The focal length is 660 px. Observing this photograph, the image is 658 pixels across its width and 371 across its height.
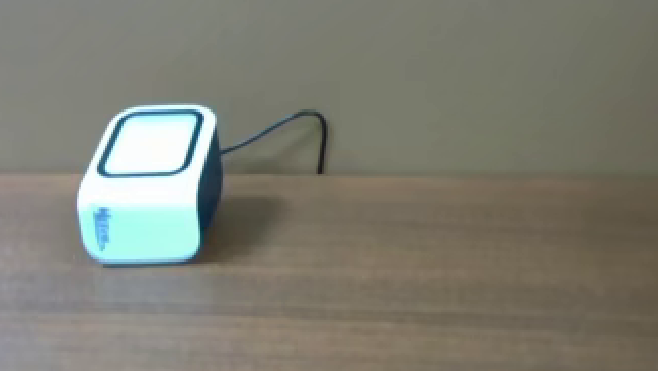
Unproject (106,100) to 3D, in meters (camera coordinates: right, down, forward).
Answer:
(-0.212, -0.082, 0.669)

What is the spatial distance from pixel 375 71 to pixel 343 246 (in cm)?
17.6

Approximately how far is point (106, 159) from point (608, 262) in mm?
391

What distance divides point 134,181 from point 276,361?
0.189 meters

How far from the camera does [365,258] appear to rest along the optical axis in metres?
0.501

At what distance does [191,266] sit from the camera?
51.5 cm

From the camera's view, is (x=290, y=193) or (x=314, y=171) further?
(x=314, y=171)

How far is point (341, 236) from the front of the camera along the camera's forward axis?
0.538 m

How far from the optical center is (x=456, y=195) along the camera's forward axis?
1.923 ft

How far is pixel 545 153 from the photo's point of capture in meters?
0.607

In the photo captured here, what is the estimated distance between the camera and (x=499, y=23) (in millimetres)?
564

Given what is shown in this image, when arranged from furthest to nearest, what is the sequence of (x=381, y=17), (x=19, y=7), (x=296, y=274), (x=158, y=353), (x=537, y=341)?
(x=19, y=7) > (x=381, y=17) > (x=296, y=274) > (x=158, y=353) > (x=537, y=341)

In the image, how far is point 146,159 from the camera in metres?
0.529

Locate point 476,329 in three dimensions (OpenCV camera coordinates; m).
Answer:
(0.095, 0.092, 0.410)

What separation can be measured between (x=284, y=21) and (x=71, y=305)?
0.963 feet

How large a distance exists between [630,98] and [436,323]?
0.999ft

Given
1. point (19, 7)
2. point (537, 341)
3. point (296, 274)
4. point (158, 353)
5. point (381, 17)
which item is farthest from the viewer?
point (19, 7)

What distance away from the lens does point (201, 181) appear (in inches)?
20.18

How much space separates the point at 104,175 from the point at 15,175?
9.47 inches

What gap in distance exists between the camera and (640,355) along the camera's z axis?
1.218 ft

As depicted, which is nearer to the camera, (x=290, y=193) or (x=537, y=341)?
(x=537, y=341)

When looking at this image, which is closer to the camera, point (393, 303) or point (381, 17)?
point (393, 303)

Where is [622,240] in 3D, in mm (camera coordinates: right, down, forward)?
(231, 43, 491)
